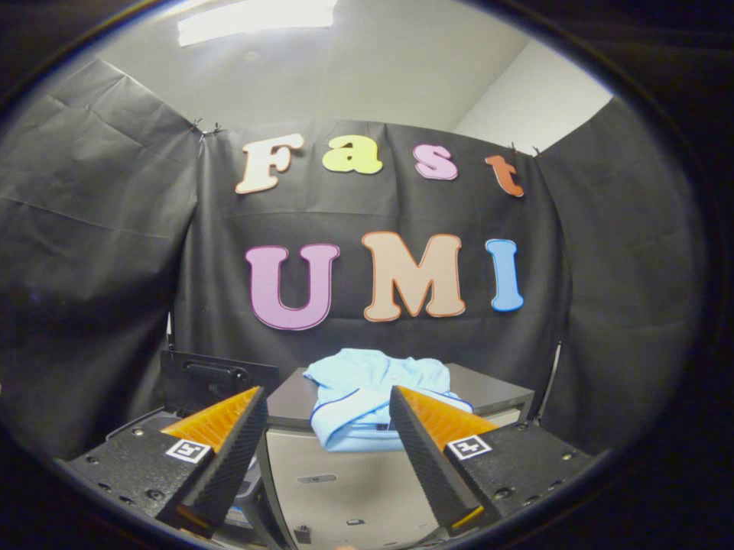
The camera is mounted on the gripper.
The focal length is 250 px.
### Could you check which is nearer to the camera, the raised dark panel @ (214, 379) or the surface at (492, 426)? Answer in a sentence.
Weighing the raised dark panel @ (214, 379) against the surface at (492, 426) for camera distance, the nearer is the surface at (492, 426).

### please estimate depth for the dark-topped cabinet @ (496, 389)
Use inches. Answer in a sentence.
In camera coordinates, the dark-topped cabinet @ (496, 389) has a depth of 12.5 inches.

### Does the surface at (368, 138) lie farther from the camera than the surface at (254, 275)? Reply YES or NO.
YES

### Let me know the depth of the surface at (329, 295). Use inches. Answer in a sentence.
The surface at (329, 295) sits 28.8 inches from the camera.

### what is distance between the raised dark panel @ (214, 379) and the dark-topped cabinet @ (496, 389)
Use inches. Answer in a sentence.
Measured in 3D, the distance from the raised dark panel @ (214, 379) to the dark-topped cabinet @ (496, 389) is 22.9 inches.

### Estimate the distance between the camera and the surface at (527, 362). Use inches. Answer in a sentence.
The camera is separated from the surface at (527, 362) by 28.7 inches.

